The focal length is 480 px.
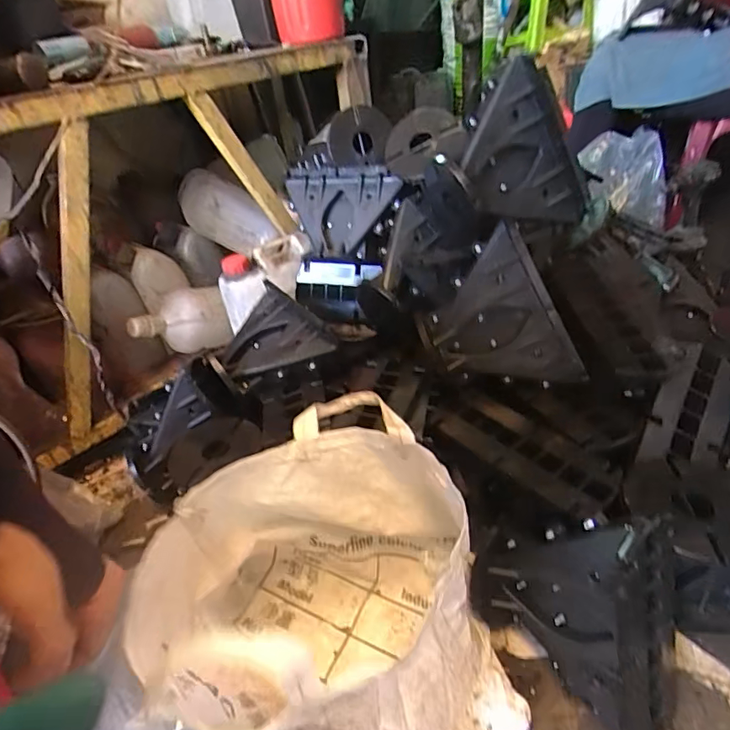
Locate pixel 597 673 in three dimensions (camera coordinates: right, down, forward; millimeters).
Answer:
(220, 292, 452)

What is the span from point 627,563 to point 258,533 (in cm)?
35.2

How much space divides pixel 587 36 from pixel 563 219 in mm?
2208

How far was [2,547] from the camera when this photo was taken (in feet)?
0.956

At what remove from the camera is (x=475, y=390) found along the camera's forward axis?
0.623 meters

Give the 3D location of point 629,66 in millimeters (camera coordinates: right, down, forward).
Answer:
(751, -846, 1355)

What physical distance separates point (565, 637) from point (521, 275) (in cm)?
39.0

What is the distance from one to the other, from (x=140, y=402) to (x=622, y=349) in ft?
2.420

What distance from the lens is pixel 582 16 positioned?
226.0 centimetres

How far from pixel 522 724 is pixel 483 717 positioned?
38 millimetres

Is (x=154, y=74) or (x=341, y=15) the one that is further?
(x=341, y=15)

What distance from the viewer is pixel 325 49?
2.698 feet

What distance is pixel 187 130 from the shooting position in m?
1.056

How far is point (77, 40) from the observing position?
0.809 meters

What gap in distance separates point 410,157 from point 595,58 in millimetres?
1126

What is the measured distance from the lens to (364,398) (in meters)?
0.521

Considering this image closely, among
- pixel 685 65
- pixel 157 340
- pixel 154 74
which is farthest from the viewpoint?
pixel 685 65

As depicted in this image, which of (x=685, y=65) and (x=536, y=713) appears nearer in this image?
(x=536, y=713)

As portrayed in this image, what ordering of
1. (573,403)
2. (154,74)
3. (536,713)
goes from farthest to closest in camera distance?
(154,74) > (573,403) > (536,713)

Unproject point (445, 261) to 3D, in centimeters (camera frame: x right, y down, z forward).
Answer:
(10.5, -13.6, 62.7)

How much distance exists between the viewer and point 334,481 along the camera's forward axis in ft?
1.626

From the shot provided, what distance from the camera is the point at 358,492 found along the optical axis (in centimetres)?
51.2
